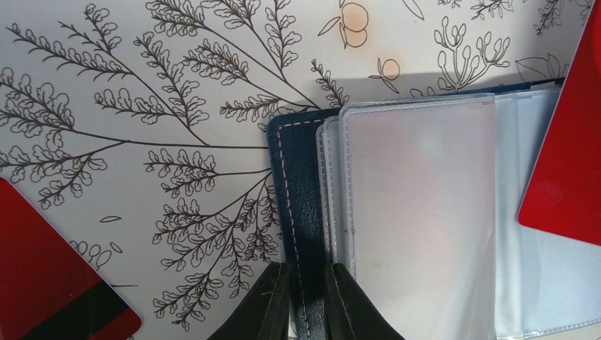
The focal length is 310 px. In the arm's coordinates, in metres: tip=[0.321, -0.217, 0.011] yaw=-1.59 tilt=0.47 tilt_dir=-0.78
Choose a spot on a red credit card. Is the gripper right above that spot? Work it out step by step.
Red credit card: at (59, 302)
Going straight down, the gripper lands at: (306, 278)
Offset right in the image: about -0.067 m
Offset up in the image: about 0.003 m
Image right, in the arm's axes = (cos(yaw), sin(yaw)) = (cos(-1.59), sin(-1.59)) = (-0.019, -1.000)
Image up, in the arm's axes = (-sin(yaw), cos(yaw)) = (1.000, -0.019)
Move = offset right * image right + offset up * image up = -0.067 * (-0.019, -1.000) + 0.003 * (1.000, -0.019) = (0.004, 0.067) m
New position = tip + move = (0.321, -0.217) + (0.004, 0.067) = (0.325, -0.150) m
Distance to move = sqrt(0.004^2 + 0.067^2) = 0.067 m
Lined up (within 0.02 m)? 0.067 >= 0.02, so no
